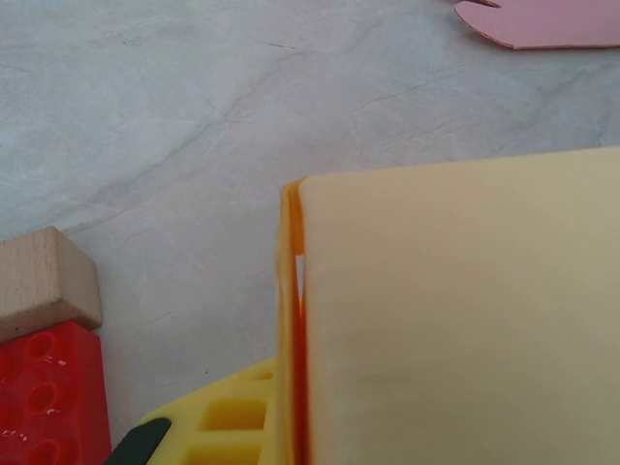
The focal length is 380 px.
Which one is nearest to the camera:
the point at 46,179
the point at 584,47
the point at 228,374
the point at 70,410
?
the point at 70,410

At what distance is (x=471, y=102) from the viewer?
0.666ft

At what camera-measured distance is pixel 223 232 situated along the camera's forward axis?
0.541 feet

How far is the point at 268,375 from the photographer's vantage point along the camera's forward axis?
0.08 meters

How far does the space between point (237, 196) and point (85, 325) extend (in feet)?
0.26

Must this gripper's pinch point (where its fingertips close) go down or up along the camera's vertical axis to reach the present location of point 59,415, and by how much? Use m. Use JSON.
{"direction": "down", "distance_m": 0.019}

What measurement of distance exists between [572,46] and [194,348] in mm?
264

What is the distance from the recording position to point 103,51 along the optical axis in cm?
23.2

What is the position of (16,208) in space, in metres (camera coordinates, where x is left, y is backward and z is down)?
(0.132, -0.173, -0.012)

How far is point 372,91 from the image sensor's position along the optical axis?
209 millimetres

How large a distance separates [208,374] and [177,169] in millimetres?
99

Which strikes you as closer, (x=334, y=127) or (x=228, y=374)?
(x=228, y=374)

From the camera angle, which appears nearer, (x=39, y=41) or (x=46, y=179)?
(x=46, y=179)

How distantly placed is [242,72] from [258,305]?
0.466 ft

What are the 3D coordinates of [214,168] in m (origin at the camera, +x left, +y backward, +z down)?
(0.043, -0.183, -0.032)

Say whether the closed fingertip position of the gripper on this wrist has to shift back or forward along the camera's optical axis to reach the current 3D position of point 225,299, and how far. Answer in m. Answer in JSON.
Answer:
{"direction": "forward", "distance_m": 0.056}

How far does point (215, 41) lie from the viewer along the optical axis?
235 millimetres

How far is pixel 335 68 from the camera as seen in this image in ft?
0.72

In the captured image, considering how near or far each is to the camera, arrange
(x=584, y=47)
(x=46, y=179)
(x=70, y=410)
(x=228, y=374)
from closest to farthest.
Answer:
1. (x=70, y=410)
2. (x=228, y=374)
3. (x=46, y=179)
4. (x=584, y=47)

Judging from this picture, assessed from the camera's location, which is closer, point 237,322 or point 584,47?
point 237,322

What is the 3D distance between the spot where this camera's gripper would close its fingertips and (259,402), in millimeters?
26

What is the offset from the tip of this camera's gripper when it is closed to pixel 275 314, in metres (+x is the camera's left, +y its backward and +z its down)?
(0.012, -0.053, -0.004)

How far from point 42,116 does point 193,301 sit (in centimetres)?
14.5

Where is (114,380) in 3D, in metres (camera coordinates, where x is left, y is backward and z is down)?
(0.068, -0.134, 0.052)

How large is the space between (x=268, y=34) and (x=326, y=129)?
3.56 inches

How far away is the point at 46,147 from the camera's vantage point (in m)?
0.19

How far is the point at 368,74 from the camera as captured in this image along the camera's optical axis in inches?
8.51
